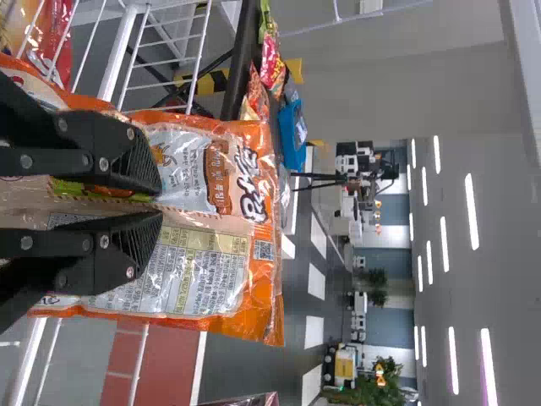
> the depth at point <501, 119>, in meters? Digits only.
1.96
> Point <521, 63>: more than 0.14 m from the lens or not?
Yes.
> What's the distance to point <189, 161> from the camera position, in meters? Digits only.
0.19
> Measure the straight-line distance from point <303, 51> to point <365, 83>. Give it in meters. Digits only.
0.39
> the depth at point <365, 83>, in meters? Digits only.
1.84
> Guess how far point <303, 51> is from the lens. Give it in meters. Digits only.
1.76
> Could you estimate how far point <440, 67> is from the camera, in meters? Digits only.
1.69
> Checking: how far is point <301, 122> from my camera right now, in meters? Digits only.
1.65
